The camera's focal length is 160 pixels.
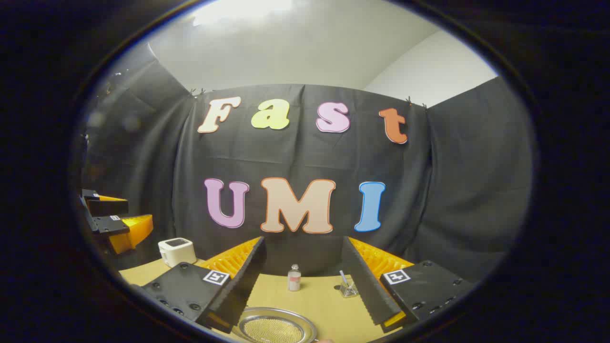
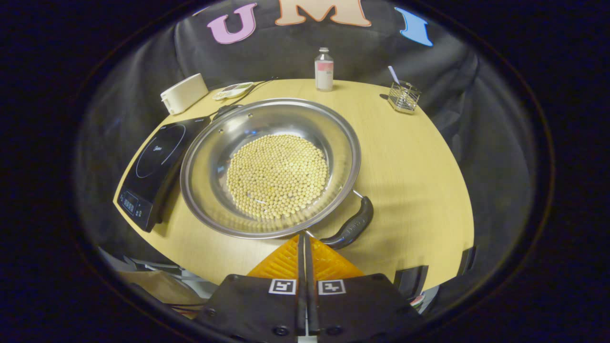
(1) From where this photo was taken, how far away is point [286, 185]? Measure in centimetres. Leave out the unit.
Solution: 24.3
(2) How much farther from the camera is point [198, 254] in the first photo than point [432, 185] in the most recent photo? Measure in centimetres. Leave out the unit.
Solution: 49.0
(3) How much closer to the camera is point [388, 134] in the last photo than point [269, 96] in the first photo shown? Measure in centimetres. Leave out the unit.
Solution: 48.9
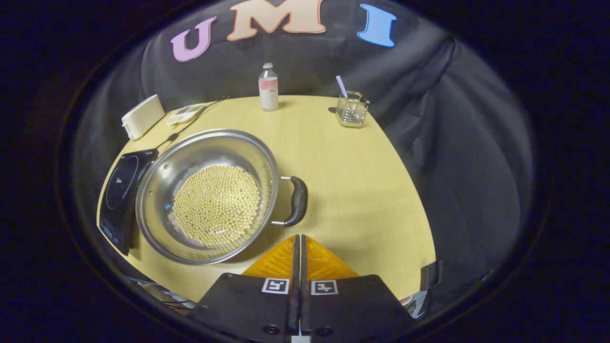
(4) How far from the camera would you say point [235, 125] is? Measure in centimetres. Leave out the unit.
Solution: 42.6
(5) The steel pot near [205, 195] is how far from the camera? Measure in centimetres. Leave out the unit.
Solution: 24.9
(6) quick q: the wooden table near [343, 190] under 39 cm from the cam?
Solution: yes
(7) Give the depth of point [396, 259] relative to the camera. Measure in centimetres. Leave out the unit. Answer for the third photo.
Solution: 18.2
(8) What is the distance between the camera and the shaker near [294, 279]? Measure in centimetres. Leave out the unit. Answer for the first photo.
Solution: 55.6
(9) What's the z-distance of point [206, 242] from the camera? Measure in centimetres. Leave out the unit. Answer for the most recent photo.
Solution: 18.5
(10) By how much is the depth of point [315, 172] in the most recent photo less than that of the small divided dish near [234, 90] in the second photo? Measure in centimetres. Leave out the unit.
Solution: 21.3
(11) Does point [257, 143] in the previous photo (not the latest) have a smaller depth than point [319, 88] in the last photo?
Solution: yes
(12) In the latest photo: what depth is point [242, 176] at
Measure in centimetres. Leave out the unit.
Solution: 28.8
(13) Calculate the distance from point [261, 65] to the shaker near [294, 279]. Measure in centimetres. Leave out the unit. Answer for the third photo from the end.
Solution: 251.3
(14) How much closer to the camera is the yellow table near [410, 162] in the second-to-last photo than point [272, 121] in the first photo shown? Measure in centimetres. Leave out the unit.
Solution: 51.7
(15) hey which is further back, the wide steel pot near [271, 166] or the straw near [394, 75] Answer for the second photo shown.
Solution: straw
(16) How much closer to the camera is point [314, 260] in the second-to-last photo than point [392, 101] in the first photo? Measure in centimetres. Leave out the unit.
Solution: 72.2
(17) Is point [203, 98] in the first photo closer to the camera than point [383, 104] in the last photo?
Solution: no
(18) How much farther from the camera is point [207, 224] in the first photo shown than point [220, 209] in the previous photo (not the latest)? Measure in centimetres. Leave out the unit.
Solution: 54.0
